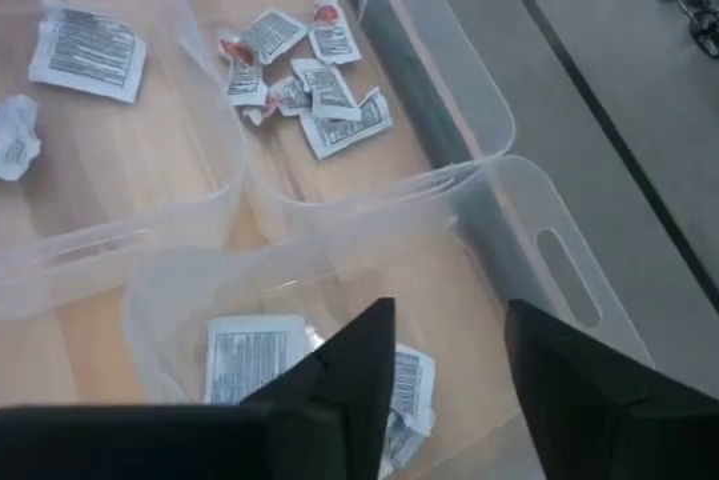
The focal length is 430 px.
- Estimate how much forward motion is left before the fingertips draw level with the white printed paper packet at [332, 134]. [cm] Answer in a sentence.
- The axial distance from the jaws to the white printed paper packet at [332, 134] is 19.2 centimetres.
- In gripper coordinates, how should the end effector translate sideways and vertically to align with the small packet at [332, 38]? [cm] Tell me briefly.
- You'd move 6.7 centimetres left and 8.3 centimetres up.
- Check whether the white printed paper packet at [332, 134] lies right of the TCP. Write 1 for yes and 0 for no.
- 0
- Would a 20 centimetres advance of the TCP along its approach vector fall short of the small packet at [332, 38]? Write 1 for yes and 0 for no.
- 1
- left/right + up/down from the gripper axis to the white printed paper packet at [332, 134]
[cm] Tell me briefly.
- It's 6.2 centimetres left and 2.2 centimetres up.
